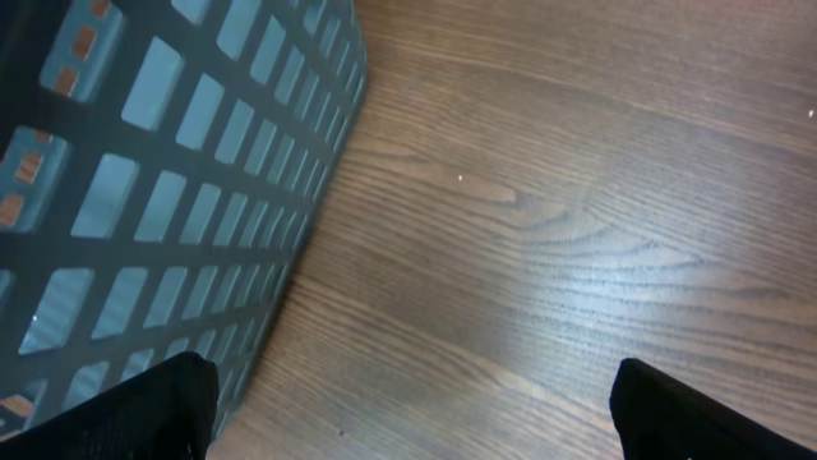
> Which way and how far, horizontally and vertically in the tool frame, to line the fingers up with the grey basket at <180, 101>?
To line the gripper up with the grey basket at <180, 101> in its own frame, it should move 0.076 m to the left and 0.050 m up.
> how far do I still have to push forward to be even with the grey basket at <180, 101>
Along the tool axis, the grey basket at <180, 101> sits beyond the tool tip by 0.073 m.
